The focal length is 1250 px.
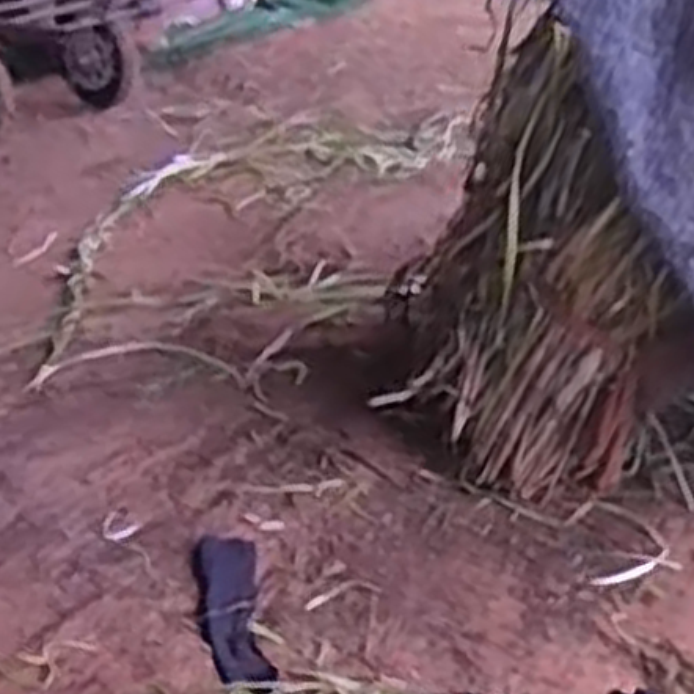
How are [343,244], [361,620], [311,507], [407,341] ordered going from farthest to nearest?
[343,244], [407,341], [311,507], [361,620]

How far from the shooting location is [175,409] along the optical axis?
1413mm

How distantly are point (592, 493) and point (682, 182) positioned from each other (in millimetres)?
343

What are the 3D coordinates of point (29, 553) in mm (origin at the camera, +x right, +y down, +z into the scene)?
(-312, 203, 1218)

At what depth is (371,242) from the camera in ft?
5.84

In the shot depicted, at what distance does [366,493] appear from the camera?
128.0 cm

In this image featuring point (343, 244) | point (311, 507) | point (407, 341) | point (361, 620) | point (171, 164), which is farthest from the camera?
point (171, 164)

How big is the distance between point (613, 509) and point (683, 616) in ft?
0.54

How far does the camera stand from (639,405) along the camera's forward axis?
1239 millimetres

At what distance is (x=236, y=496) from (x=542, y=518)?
0.31 meters

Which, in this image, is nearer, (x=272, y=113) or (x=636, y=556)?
(x=636, y=556)

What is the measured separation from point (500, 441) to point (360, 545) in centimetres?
18.0

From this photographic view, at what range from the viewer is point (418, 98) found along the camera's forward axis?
7.352ft

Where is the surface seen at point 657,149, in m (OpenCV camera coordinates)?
(0.270, -0.171, 1.102)

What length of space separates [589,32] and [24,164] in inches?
46.19

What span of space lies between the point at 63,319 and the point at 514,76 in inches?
25.96

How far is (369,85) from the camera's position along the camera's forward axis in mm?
2299

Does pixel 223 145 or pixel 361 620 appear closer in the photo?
pixel 361 620

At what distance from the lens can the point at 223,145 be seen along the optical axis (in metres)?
2.09

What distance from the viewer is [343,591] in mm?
1169

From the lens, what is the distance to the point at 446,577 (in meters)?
1.18

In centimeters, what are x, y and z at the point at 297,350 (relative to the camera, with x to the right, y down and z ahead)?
(-5.9, 0.5, 150.5)

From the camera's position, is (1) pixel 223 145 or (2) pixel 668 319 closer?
(2) pixel 668 319
